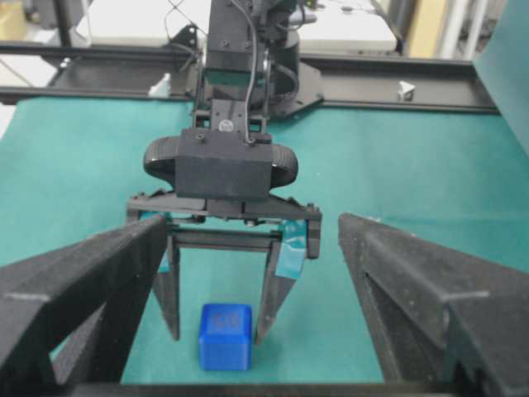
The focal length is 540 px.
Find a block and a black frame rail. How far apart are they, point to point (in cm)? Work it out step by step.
Block: at (226, 336), depth ≈ 40.0 cm
Black frame rail: at (372, 78), depth ≈ 82.0 cm
Gap across the image ≈ 35.1 cm
Depth gap = 82.0 - 40.0 = 42.0 cm
Straight-line distance = √(gap across the image² + depth gap²) = √(35.1² + 42.0²) = 54.7 cm
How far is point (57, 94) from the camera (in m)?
0.726
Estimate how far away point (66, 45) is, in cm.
83.1
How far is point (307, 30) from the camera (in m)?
1.026
